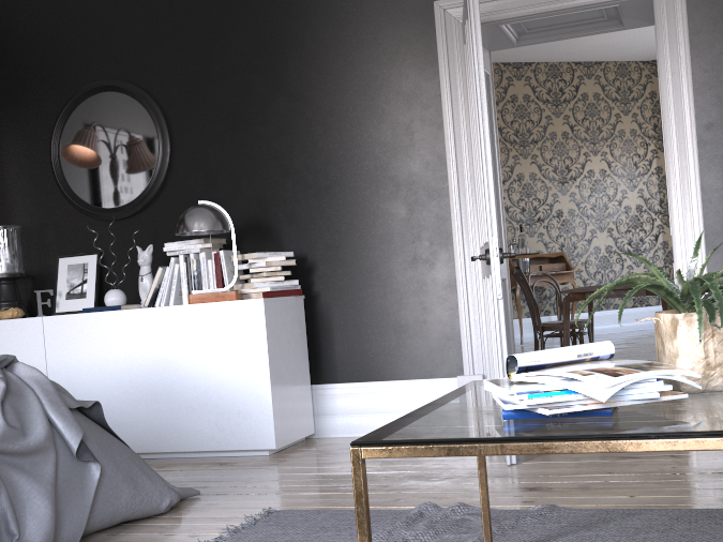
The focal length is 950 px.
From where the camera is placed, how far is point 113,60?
6.35 metres

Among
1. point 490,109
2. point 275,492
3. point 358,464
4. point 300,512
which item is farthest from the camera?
point 490,109

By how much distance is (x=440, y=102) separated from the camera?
559 cm

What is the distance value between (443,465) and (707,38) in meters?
2.68

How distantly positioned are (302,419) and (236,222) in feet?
4.39

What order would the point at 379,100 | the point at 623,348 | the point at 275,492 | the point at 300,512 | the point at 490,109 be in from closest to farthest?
the point at 300,512 < the point at 275,492 < the point at 379,100 < the point at 490,109 < the point at 623,348

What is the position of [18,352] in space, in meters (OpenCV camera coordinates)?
(-2.08, 0.50, 5.83)

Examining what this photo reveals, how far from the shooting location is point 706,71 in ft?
16.7

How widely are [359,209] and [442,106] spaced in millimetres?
790

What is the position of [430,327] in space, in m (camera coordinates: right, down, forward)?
(0.41, 0.33, 5.62)

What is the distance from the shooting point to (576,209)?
13464 mm

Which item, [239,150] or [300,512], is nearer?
[300,512]

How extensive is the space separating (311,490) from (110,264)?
275 cm

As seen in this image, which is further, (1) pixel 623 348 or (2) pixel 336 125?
(1) pixel 623 348

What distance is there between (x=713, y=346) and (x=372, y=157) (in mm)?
3723

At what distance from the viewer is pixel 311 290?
5.88 m

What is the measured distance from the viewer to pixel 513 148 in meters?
13.2

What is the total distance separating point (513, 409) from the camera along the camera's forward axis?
203cm

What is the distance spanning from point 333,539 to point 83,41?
4329 mm

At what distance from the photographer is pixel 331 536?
3.39 meters

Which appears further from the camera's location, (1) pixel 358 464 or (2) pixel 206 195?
(2) pixel 206 195

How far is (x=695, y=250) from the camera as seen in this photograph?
7.72 ft

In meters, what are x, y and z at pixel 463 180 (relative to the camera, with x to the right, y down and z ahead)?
(0.59, -0.53, 5.54)
